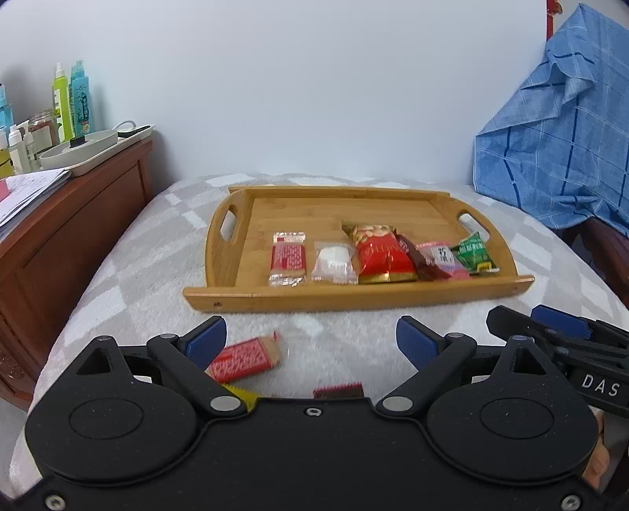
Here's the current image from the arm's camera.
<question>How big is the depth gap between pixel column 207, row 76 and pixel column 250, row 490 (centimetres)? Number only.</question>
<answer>50.0</answer>
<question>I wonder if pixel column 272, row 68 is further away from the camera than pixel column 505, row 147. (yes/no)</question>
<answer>No.</answer>
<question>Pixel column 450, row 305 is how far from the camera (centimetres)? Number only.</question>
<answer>28.1</answer>
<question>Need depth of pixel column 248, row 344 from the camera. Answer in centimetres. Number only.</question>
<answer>23.0</answer>
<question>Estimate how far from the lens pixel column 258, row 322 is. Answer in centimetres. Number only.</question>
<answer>25.9</answer>
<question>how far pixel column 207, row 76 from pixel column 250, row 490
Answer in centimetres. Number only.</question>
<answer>69.0</answer>
